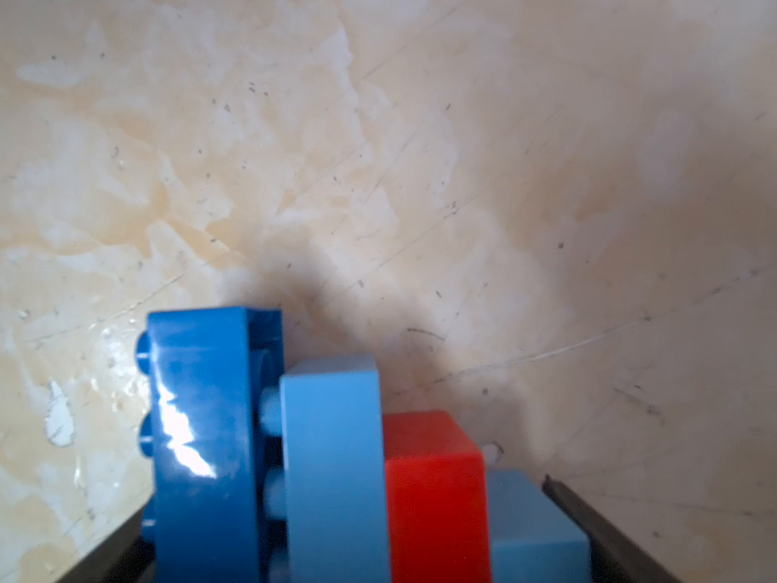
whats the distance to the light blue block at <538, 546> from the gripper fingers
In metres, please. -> Roughly 0.043 metres.
